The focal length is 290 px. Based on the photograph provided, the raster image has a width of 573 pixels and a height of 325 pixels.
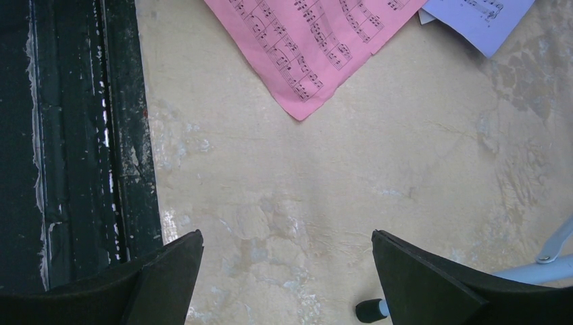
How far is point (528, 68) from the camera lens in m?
0.342

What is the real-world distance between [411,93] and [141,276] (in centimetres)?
32.0

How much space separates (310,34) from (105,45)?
8.69 inches

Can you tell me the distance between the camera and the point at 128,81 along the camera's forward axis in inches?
12.07

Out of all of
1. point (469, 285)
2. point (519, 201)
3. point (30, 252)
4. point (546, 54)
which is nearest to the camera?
point (469, 285)

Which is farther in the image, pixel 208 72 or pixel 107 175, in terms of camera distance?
pixel 208 72

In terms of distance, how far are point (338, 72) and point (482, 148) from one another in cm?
18.1

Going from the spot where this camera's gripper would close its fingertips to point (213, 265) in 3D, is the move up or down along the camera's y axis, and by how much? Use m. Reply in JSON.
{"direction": "down", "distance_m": 0.059}

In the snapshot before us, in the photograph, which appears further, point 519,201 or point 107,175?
point 519,201

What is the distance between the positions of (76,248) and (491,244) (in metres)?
0.413

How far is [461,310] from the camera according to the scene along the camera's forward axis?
7.1 centimetres

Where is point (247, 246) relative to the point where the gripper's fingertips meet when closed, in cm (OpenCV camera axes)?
(-4.1, 4.3, 14.1)

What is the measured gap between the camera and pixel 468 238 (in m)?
0.305

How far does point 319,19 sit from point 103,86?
243mm

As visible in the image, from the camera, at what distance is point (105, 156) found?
28.7cm

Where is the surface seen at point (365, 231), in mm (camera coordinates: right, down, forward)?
(75, 66, 298)

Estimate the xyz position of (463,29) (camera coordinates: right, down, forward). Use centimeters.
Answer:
(18.8, -14.8, 31.6)

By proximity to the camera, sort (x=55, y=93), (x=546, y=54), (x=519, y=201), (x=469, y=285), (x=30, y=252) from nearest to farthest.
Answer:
(x=469, y=285), (x=30, y=252), (x=55, y=93), (x=519, y=201), (x=546, y=54)

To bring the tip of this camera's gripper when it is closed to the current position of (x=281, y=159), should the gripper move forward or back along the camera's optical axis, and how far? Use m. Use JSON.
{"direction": "forward", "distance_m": 0.157}

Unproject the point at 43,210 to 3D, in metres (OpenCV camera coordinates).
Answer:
(-0.232, 0.041, 0.271)

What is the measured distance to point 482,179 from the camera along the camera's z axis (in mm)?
316

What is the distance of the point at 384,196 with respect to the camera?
305 mm

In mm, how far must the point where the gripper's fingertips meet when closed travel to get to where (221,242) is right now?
159

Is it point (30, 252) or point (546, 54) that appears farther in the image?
point (546, 54)

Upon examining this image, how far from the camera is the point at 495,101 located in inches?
13.07

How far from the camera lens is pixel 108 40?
311 millimetres

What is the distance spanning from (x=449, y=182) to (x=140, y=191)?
32.1 centimetres
